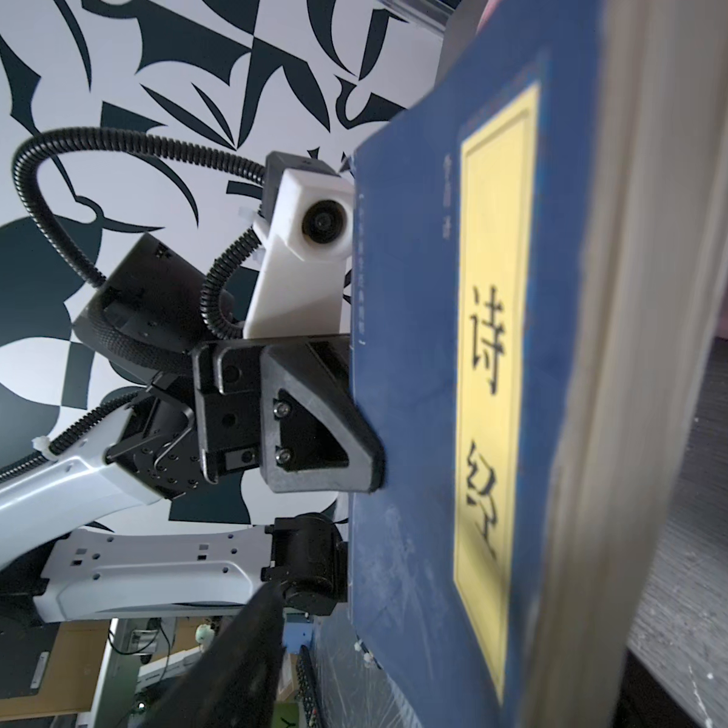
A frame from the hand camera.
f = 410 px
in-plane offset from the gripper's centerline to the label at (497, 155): right by 13 millimeters and up by 87 millimeters
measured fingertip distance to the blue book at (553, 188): 86 millimeters
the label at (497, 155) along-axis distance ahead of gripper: 9 millimeters
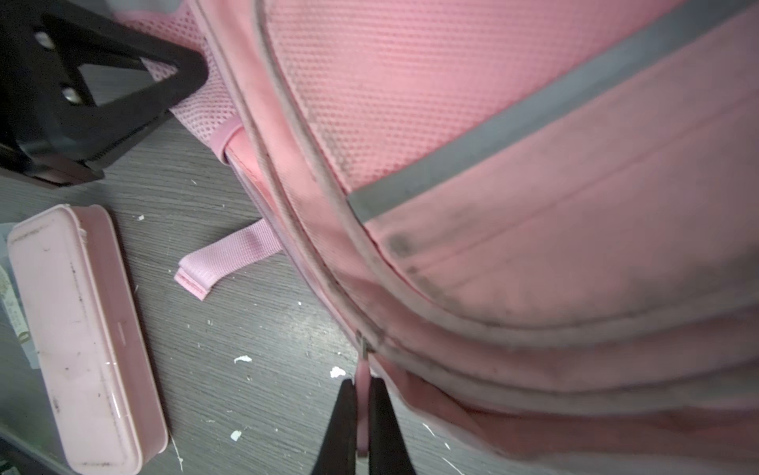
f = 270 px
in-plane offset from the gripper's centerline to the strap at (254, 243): left by 72 millimeters and up by 4 millimeters
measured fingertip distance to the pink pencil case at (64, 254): 245 millimeters
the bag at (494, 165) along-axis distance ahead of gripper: 13 millimeters
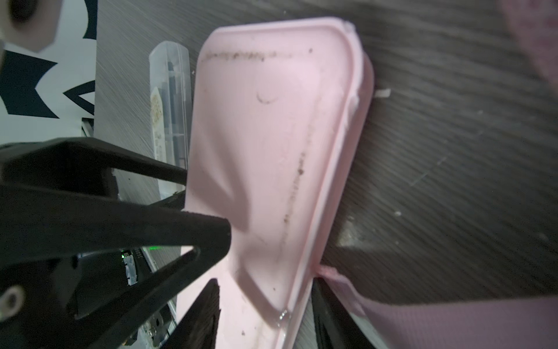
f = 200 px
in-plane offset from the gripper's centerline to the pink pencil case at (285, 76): right by 8 millimeters and up by 85 millimeters
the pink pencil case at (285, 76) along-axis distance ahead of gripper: 21 millimeters
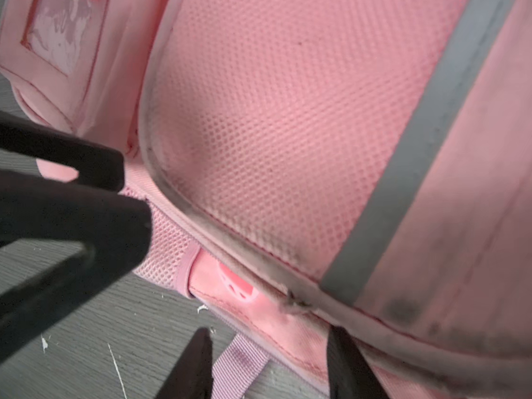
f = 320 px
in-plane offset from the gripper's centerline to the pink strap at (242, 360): left by 17 millimeters and down by 104 millimeters
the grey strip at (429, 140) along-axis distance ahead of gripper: 8 millimeters
